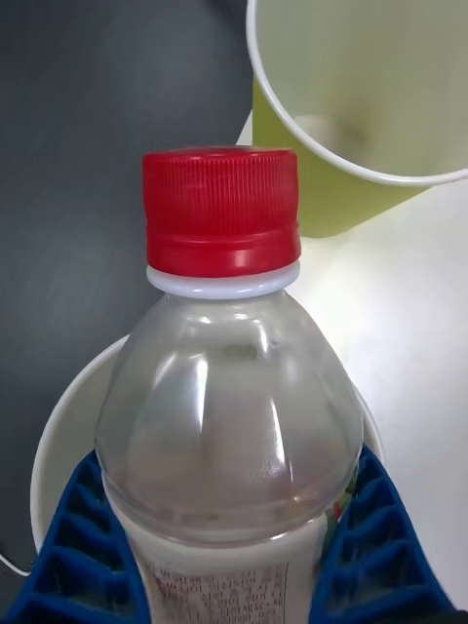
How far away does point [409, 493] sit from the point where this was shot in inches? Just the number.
17.8
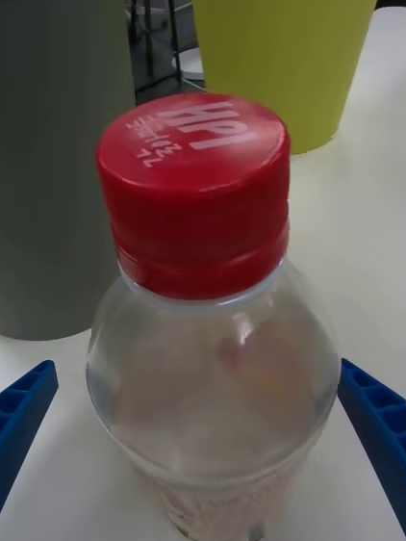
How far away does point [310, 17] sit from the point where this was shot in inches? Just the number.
12.4
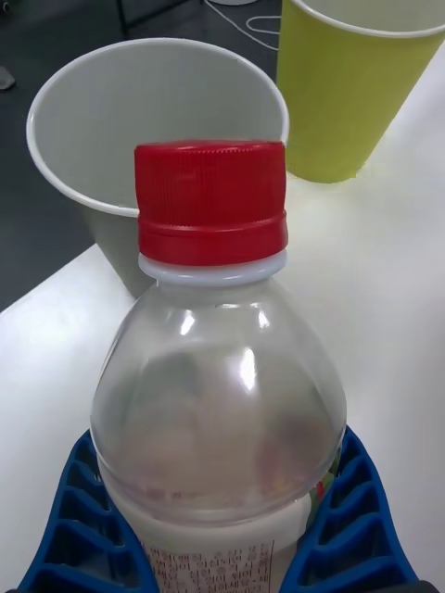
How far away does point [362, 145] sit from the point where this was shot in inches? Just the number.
20.0
